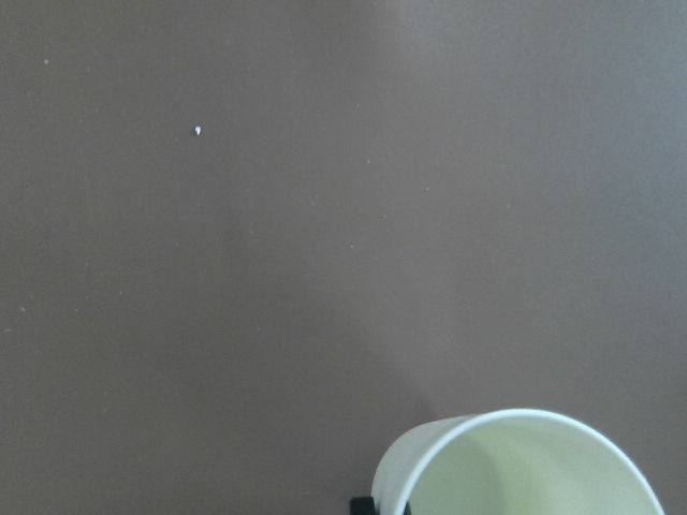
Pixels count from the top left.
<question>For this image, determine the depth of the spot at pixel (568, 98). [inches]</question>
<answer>10.8 in</answer>
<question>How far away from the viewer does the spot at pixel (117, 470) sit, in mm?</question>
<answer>219 mm</answer>
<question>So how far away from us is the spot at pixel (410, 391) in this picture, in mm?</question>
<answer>239 mm</answer>
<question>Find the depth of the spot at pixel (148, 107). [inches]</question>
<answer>9.6 in</answer>
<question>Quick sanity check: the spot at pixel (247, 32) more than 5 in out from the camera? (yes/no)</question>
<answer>yes</answer>
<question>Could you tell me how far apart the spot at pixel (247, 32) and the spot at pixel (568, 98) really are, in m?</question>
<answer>0.176 m</answer>
